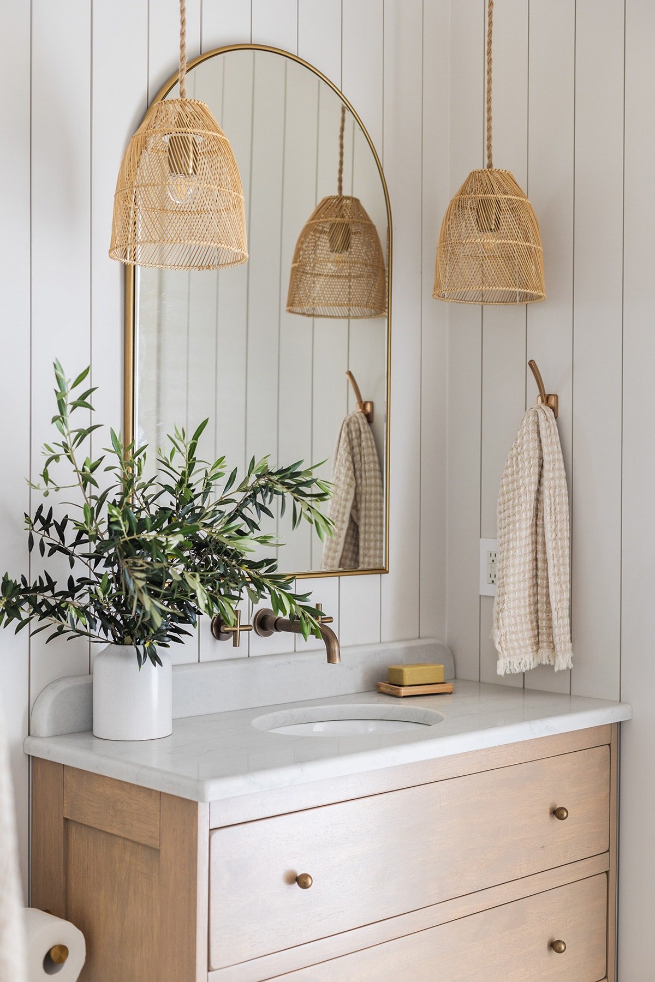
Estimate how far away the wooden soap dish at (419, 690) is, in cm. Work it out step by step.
Edges: (376, 689), (453, 690)
Actual size ≈ 15.7 cm
Apparent size = √((453 − 376)² + (690 − 689)²) = 77 px
Focal length ≈ 960 px
Depth = focal length × actual size / apparent size = 960 × 15.7 / 77 = 195.7 cm
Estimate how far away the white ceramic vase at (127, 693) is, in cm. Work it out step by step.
Edges: (130, 645), (130, 740)
Actual size ≈ 14.7 cm
Apparent size = 740 − 645 = 95 px
Depth = focal length × actual size / apparent size = 960 × 14.7 / 95 = 148.5 cm
